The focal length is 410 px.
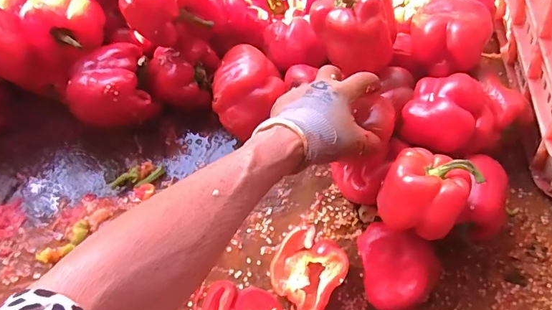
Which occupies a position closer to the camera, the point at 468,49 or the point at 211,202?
the point at 211,202

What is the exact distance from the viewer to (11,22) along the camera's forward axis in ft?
1.629

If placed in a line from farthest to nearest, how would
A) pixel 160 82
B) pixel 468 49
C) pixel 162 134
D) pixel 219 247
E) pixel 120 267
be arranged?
pixel 162 134 → pixel 160 82 → pixel 468 49 → pixel 219 247 → pixel 120 267

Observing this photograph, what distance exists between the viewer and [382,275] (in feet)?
1.408

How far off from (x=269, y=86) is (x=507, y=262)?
36.3cm

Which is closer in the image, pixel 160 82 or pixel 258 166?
pixel 258 166

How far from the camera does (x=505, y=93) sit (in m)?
0.481

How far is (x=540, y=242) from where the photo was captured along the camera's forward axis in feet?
1.594

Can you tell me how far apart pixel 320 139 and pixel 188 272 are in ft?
0.508

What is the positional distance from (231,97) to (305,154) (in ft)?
0.661

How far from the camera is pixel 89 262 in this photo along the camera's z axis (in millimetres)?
230

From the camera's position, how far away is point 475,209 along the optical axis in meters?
0.429

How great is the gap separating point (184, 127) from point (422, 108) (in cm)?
32.8

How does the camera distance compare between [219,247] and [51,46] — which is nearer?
[219,247]

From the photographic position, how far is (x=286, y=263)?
1.612ft

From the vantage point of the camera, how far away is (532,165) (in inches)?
20.27

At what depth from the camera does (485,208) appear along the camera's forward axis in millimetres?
430

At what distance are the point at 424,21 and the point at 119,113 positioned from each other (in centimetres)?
39.2

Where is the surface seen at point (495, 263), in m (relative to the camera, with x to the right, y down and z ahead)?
(0.267, 0.133, 0.485)

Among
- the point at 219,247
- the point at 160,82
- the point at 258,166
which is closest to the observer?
the point at 219,247

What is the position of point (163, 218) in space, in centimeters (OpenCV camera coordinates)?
(-6.9, 3.9, 26.1)

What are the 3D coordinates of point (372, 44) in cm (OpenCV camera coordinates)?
(11.3, -12.9, 47.6)

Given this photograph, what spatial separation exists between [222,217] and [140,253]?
61 mm
